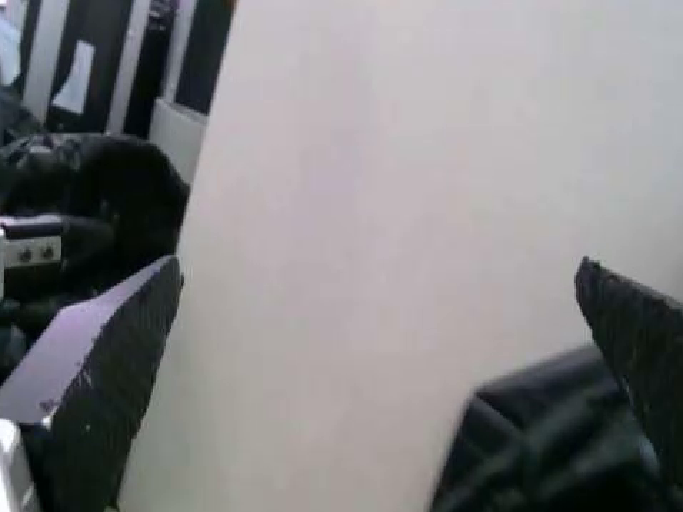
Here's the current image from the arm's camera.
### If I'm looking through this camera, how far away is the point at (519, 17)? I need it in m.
The point at (519, 17) sits about 0.40 m away.

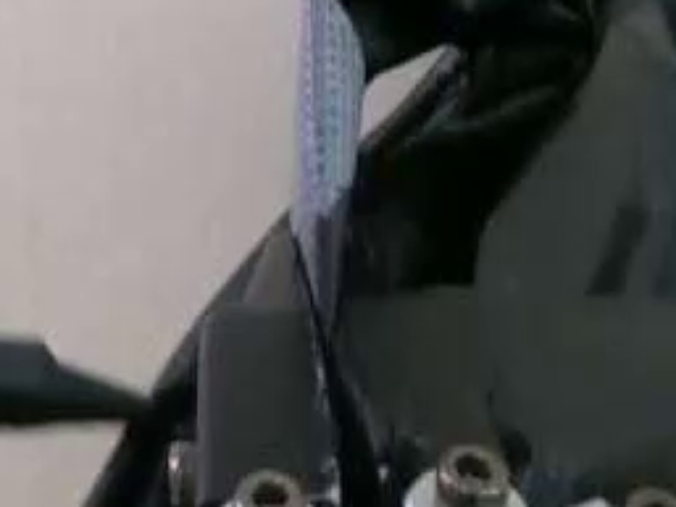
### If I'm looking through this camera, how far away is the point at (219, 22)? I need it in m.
The point at (219, 22) sits about 0.37 m away.

